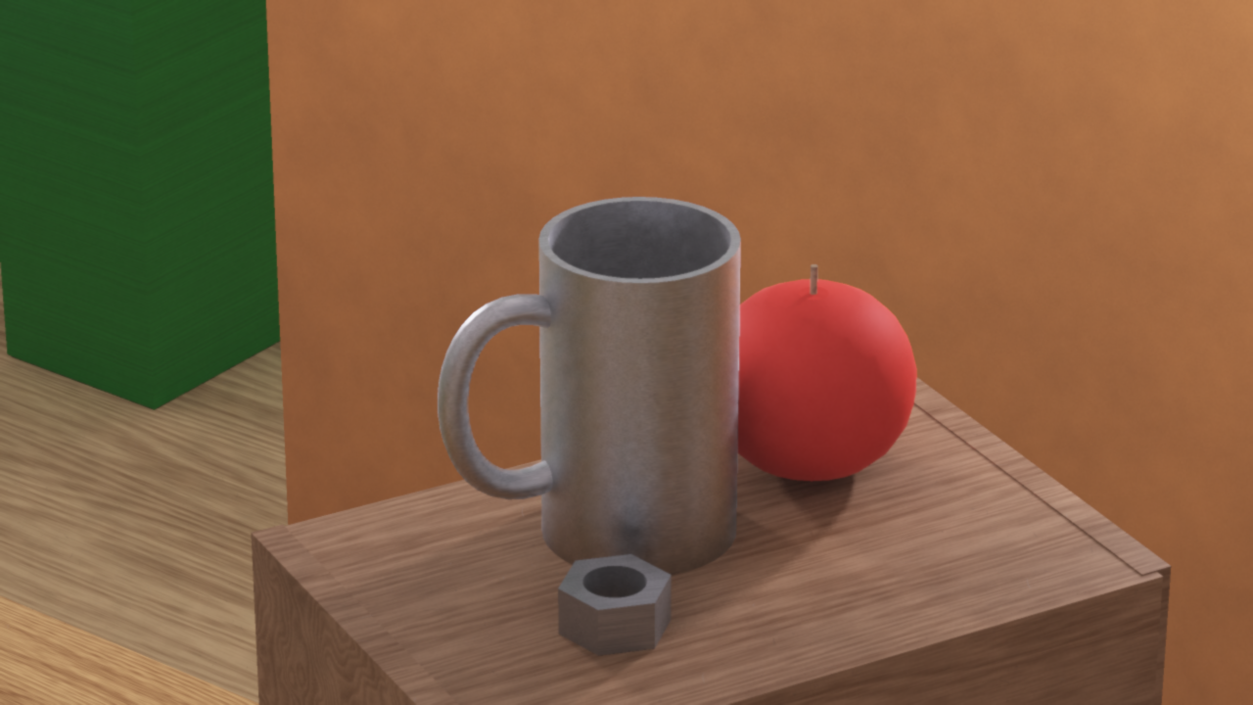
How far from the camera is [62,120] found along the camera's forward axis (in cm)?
374.4

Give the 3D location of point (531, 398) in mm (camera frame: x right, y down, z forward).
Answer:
(-54, 26, 2342)

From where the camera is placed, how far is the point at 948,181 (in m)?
2.104

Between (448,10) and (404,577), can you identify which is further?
(448,10)

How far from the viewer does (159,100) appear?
3.699 m

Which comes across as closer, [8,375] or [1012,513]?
[1012,513]

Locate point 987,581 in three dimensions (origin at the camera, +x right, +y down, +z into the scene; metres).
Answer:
(0.118, 0.075, 1.351)

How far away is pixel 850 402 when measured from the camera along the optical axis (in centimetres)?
137.5

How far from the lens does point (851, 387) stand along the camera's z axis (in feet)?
4.508

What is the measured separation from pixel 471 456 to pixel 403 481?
1.093 metres

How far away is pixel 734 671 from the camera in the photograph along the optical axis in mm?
1301

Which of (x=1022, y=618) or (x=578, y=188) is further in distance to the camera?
(x=578, y=188)

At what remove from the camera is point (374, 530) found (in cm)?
138.2

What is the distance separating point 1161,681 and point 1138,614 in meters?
0.034

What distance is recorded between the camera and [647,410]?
132.6 centimetres

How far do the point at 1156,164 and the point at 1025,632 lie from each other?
2.373 ft

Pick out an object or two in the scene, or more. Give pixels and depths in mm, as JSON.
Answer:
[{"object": "nut", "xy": [614, 604], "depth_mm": 1304}]

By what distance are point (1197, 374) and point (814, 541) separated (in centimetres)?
71.5
